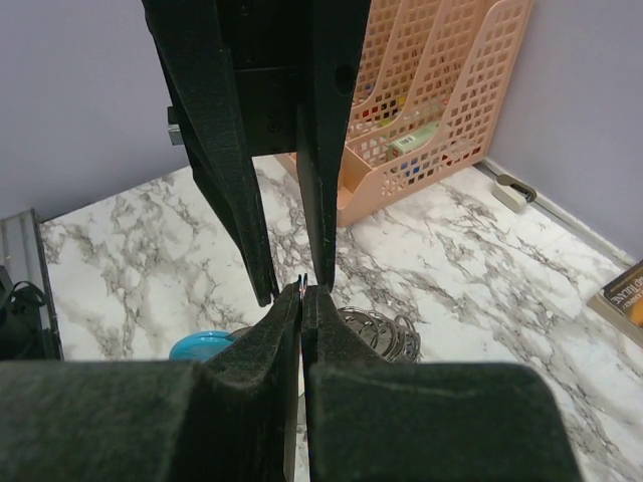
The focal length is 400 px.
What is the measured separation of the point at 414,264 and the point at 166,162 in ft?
1.708

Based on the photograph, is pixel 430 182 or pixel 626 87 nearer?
pixel 626 87

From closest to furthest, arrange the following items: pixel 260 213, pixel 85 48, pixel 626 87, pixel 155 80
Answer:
pixel 260 213
pixel 626 87
pixel 85 48
pixel 155 80

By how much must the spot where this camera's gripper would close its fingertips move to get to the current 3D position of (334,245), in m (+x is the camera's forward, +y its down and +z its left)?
(0.007, -0.017, -0.011)

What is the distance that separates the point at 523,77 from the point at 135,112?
0.643m

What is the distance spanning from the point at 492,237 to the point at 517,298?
11.1cm

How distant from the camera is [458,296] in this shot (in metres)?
0.534

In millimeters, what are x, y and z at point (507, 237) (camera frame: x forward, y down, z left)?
(599, -8, -281)

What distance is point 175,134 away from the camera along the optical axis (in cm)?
18.5

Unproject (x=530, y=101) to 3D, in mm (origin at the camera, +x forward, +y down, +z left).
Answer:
(606, -218, -321)

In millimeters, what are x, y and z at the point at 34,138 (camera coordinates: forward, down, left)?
(635, -170, 469)

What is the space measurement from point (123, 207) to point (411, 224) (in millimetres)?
499

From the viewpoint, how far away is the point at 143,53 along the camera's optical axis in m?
0.636

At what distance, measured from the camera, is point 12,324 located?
1.587 ft

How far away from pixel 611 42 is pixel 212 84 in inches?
22.22

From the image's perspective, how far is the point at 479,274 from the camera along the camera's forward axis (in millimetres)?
556

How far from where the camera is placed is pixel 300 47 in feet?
0.487

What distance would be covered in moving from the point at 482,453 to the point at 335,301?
1.689ft

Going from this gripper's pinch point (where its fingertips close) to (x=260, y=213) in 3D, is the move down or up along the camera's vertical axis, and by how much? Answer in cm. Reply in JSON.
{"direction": "up", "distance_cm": 2.9}

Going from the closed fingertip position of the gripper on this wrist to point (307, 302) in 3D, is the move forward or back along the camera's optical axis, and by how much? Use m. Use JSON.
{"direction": "back", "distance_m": 0.029}

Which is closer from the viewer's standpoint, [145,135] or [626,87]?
[626,87]

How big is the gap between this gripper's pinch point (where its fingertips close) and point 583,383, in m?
0.451

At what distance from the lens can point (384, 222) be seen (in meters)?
0.634

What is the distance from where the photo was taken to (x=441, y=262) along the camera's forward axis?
0.575 metres

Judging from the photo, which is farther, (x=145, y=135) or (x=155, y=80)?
(x=145, y=135)

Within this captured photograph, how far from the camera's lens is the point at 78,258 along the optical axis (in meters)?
0.621

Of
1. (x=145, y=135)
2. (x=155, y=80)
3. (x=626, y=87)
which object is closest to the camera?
(x=626, y=87)
